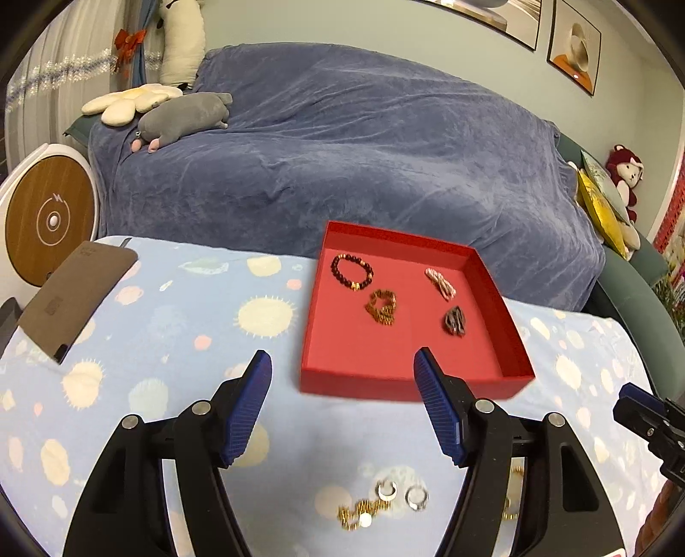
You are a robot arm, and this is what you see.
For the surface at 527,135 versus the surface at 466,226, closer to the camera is the surface at 466,226.
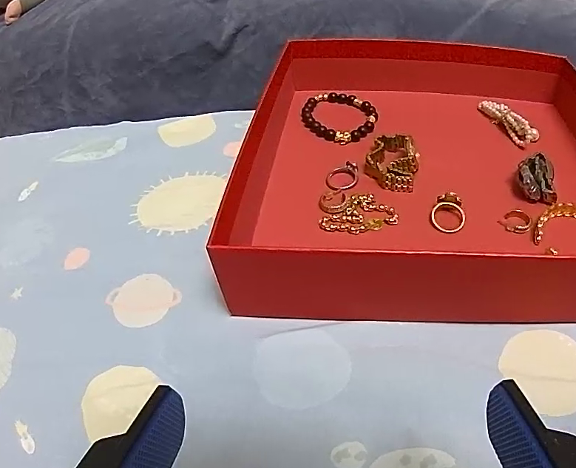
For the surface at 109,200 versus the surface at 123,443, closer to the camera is the surface at 123,443.
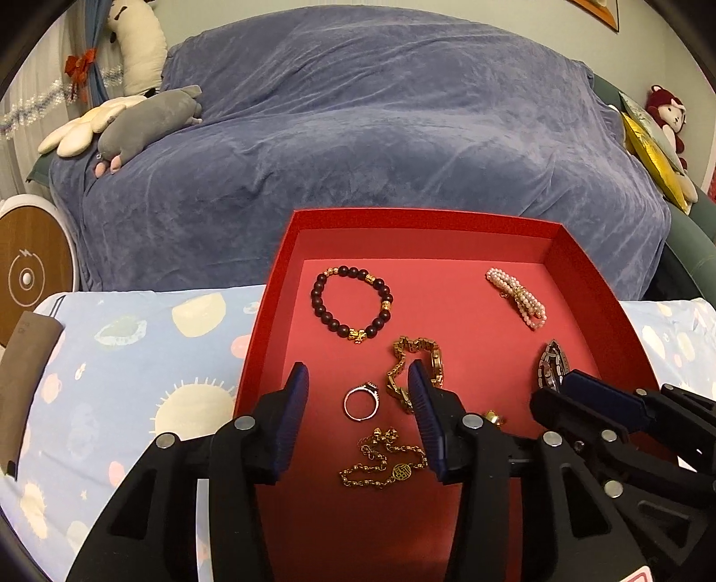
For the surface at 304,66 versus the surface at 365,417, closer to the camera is the surface at 365,417.
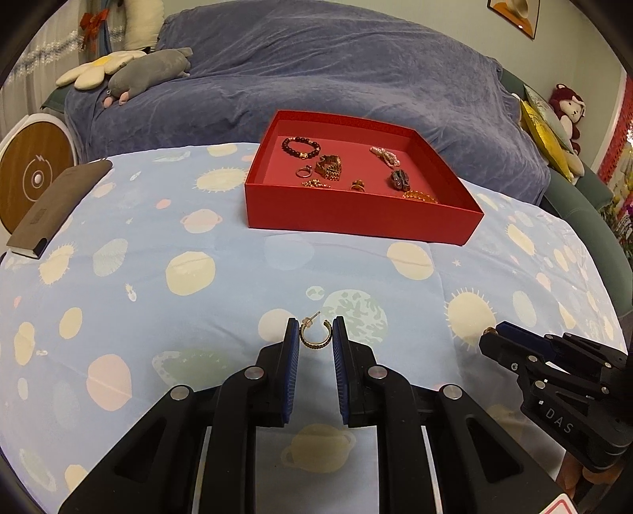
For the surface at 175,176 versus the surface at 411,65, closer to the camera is the surface at 175,176.
